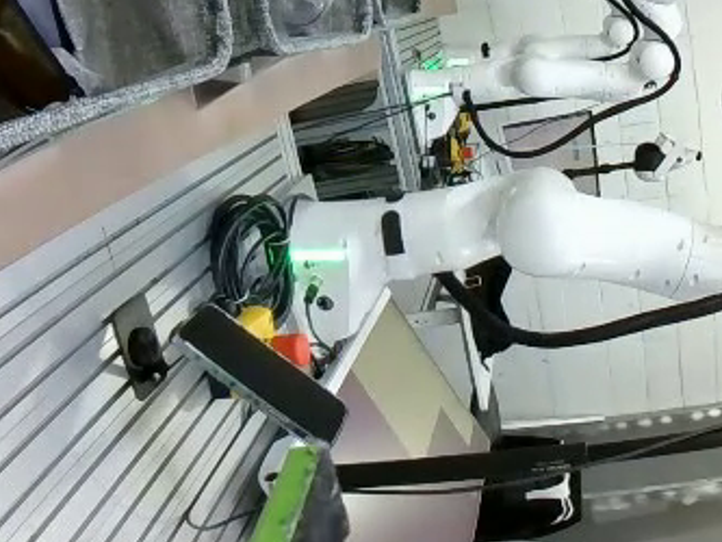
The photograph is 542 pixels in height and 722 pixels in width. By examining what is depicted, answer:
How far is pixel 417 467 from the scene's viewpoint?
2.185ft

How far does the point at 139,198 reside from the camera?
729 mm

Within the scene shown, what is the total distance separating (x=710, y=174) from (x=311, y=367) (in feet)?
9.885

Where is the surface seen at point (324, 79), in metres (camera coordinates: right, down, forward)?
(-0.042, -0.213, 0.857)

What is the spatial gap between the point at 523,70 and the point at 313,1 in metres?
1.547

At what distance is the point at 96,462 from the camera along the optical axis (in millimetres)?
603

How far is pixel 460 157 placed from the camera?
2428mm

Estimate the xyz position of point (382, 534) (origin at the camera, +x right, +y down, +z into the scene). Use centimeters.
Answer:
(2.4, 32.9, 94.5)

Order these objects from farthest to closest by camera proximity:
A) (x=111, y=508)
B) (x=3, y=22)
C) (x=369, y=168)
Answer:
(x=369, y=168) > (x=111, y=508) > (x=3, y=22)

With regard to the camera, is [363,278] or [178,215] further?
[363,278]

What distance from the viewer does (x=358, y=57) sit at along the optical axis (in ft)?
3.329

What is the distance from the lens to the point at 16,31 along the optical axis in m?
0.286

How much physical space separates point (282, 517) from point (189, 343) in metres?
0.540

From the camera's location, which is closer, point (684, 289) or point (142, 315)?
point (142, 315)

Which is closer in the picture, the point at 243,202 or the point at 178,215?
the point at 178,215

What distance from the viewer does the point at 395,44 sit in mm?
2043

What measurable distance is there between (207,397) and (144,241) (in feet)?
0.602

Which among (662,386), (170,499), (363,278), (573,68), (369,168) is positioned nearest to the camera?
(170,499)

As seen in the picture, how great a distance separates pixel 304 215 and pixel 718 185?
3.037 metres

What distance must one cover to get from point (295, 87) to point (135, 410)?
34.9cm

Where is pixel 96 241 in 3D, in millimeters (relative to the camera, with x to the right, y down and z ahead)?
(-229, -24, 653)

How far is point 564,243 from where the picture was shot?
89.8cm

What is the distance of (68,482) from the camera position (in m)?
0.563
